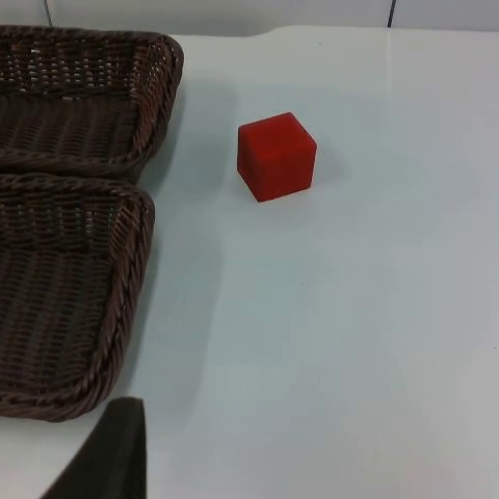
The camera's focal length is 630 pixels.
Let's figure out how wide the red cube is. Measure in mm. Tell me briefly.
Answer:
Around 73 mm across.
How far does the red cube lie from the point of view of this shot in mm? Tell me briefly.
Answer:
Depth: 513 mm.
